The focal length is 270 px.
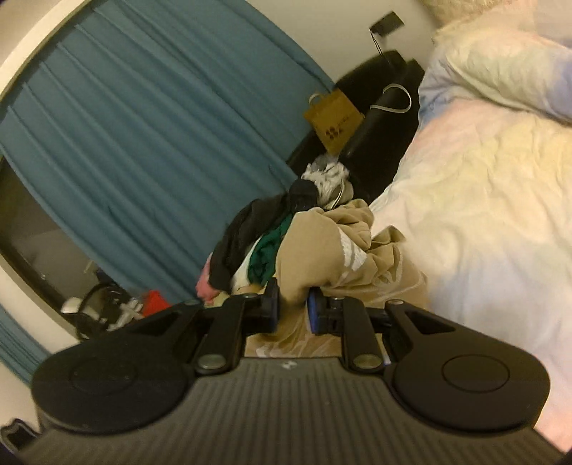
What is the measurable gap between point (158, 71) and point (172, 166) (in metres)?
0.570

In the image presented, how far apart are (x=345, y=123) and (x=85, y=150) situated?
1424 millimetres

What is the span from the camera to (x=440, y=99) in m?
0.490

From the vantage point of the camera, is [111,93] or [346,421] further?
[111,93]

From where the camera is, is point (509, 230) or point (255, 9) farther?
point (255, 9)

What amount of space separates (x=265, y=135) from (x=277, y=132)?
8.5cm

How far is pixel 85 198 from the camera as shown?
1112 mm

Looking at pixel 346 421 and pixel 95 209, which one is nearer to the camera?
pixel 346 421

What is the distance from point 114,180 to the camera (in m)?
1.186

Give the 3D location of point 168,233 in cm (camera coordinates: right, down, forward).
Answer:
(-67.2, 5.4, 136.1)

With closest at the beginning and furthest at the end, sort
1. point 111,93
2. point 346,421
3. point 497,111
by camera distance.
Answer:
1. point 346,421
2. point 497,111
3. point 111,93

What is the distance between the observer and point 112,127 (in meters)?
1.138

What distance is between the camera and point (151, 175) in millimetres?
1277

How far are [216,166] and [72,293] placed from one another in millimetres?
1322

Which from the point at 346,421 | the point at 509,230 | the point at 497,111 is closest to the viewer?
the point at 346,421

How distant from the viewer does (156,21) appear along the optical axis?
3.579 ft

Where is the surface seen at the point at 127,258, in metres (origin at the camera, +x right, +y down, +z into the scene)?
(-0.882, 0.190, 1.231)

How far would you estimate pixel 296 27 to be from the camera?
1.362 metres

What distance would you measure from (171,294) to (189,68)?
4.215 ft

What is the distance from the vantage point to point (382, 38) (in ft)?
3.648

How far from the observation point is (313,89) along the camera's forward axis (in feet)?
5.237

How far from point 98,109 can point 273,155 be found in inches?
42.07

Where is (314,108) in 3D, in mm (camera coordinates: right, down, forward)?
(128, -620, 1339)
